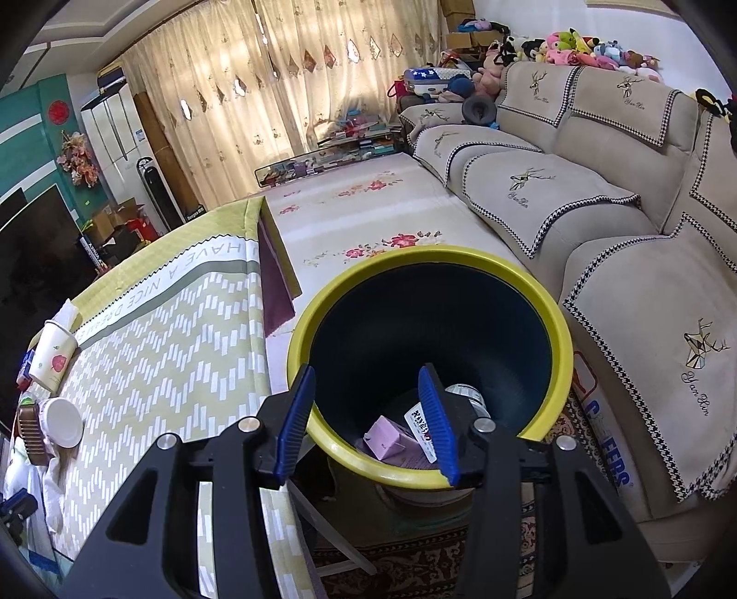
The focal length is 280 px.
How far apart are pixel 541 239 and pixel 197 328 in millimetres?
847

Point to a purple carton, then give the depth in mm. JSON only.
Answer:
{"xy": [387, 438], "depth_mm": 283}

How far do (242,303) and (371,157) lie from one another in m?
2.280

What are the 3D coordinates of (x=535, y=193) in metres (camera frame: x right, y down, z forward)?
(0.537, -0.346, 0.737)

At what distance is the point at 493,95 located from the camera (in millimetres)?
1480

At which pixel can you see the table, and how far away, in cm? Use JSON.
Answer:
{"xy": [161, 360], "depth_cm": 18.8}

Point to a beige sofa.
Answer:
(622, 231)

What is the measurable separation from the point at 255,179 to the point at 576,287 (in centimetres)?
279.2

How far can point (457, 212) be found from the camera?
4.144ft

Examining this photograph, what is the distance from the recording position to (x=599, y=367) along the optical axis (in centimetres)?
52.7

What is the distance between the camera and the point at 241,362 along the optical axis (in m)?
0.172

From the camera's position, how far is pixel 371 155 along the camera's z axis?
84.12 inches

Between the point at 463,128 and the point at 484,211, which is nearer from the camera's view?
the point at 484,211

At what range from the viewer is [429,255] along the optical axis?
0.946 ft

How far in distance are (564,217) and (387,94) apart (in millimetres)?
2279

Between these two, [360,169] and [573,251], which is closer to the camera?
[573,251]

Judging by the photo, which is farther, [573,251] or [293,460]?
[573,251]

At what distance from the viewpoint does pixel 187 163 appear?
2.164 m

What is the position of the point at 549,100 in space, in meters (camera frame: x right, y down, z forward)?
(1.000, -1.101, 1.000)

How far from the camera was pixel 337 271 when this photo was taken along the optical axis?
3.679 feet

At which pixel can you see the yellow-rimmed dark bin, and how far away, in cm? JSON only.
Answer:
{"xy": [560, 323], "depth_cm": 18.9}
